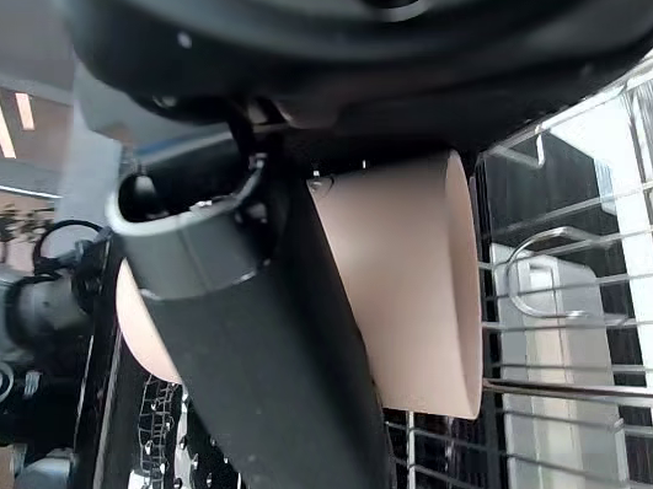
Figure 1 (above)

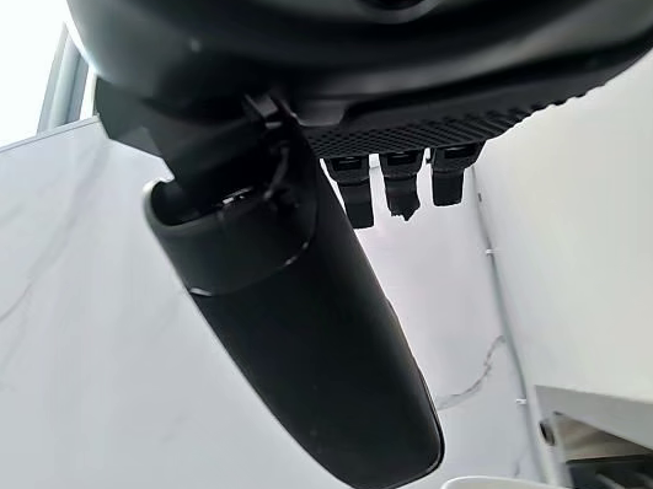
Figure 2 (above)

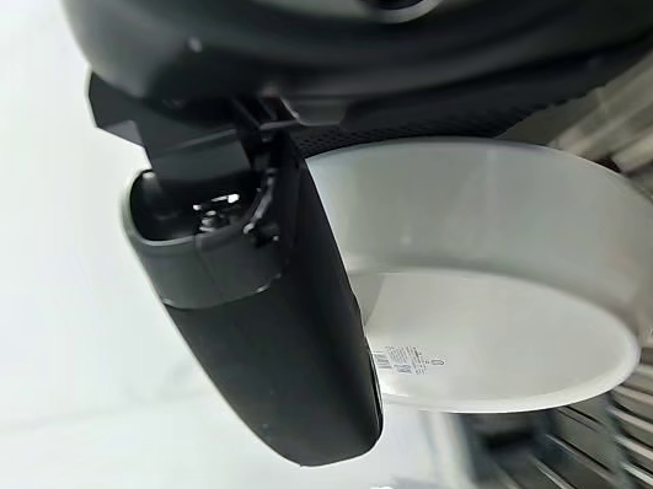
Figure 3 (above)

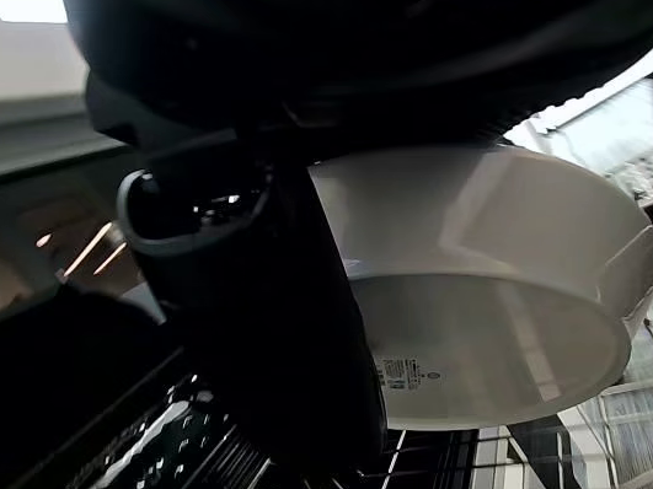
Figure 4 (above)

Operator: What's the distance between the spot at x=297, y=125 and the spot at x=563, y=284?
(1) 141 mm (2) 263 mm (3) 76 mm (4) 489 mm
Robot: 3
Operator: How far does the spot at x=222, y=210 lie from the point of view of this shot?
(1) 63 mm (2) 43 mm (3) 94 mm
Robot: 1
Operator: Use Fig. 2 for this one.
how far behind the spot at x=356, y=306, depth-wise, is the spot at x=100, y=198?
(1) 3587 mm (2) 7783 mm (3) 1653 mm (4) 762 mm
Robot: 4
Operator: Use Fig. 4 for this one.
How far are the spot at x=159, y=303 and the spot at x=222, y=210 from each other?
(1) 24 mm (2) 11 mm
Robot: 1
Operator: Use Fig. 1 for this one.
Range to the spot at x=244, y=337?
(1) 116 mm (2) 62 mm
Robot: 2
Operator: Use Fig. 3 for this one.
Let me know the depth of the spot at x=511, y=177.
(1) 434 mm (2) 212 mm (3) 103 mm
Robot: 3
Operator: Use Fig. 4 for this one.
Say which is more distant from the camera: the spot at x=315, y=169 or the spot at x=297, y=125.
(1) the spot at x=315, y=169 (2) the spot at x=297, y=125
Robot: 1
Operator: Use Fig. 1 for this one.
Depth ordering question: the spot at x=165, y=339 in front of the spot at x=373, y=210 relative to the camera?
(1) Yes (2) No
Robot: 1
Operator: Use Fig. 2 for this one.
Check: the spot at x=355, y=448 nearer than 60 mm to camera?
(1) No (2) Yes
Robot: 1
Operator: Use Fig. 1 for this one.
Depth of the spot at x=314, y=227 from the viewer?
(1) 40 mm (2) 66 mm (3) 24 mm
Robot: 2
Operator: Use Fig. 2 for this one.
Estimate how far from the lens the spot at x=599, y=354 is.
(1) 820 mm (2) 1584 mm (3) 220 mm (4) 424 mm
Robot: 3
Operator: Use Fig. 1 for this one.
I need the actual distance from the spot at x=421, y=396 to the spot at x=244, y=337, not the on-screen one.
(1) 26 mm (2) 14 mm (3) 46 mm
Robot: 3
